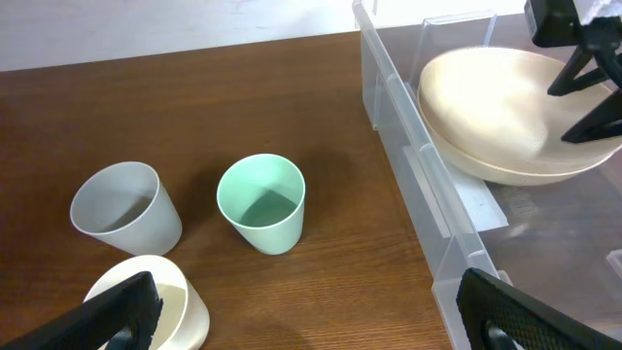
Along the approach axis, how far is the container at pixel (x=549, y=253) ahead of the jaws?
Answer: 0.171m.
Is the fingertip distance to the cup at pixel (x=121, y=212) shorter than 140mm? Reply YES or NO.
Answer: NO.
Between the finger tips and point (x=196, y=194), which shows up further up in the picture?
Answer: Point (x=196, y=194).
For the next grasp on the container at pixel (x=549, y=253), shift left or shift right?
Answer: Right.
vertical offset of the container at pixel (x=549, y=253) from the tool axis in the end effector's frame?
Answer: Down 0.130m.
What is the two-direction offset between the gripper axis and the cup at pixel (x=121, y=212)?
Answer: Left 0.198m and down 0.106m.
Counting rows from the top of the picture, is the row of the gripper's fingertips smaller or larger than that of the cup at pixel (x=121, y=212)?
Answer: Larger.
